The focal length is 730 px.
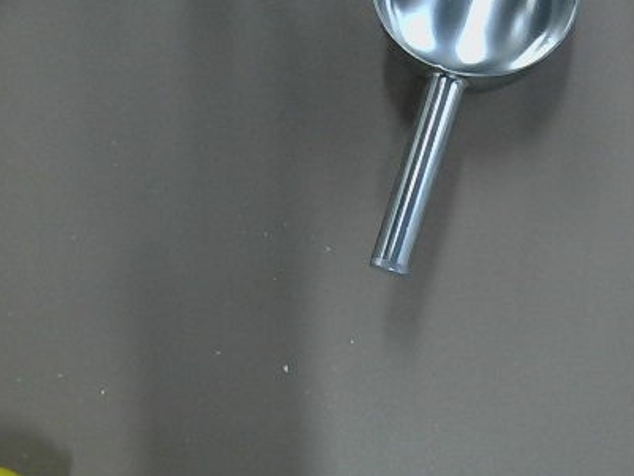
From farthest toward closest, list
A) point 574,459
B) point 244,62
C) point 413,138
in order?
point 244,62 → point 574,459 → point 413,138

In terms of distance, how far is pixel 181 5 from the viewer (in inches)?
15.96

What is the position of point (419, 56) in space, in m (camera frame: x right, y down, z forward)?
(0.048, -0.085, 0.343)

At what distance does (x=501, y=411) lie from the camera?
375mm

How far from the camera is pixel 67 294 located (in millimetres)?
406

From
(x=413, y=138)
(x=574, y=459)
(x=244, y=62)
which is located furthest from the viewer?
(x=244, y=62)

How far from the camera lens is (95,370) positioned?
1.319 ft

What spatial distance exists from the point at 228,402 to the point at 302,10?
21.3 centimetres

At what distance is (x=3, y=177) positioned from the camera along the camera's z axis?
41.3 cm

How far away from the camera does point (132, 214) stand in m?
0.40

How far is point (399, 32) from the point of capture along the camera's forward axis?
35.0 cm

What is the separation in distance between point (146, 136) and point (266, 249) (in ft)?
0.29

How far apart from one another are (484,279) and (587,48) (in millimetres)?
133

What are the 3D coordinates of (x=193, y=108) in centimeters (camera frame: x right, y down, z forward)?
(-6.5, -6.9, 40.2)

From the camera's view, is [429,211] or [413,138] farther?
[429,211]

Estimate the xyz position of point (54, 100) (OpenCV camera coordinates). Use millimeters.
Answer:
(-140, -74, 411)

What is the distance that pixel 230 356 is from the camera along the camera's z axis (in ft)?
1.29

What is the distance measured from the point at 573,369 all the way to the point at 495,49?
169 millimetres

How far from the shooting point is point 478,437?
37.6cm

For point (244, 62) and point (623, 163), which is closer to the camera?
point (623, 163)

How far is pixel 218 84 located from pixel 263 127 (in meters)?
0.03

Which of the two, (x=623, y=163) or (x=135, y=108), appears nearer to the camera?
(x=623, y=163)

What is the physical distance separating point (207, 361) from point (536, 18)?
24.3 centimetres
